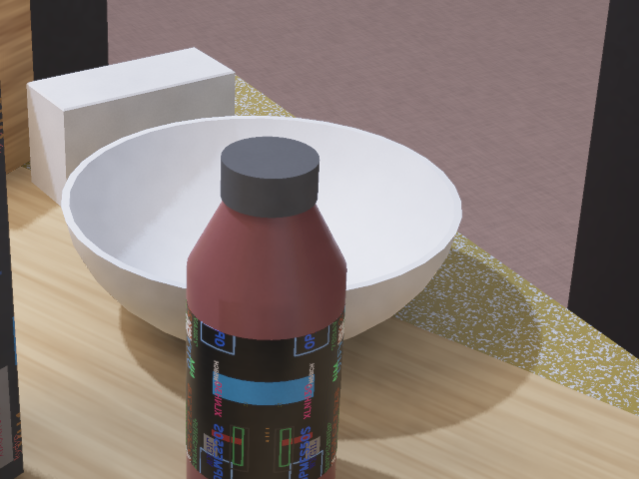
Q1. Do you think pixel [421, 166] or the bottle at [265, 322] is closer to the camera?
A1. the bottle at [265, 322]

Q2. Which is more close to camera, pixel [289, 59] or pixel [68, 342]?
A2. pixel [68, 342]

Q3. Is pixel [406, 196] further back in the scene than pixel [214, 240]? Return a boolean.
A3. true

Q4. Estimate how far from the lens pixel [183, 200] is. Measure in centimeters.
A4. 66.1 cm

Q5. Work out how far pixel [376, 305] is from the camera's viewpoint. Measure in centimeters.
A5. 55.7 cm

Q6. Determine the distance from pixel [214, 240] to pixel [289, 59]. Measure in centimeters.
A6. 214.1 cm

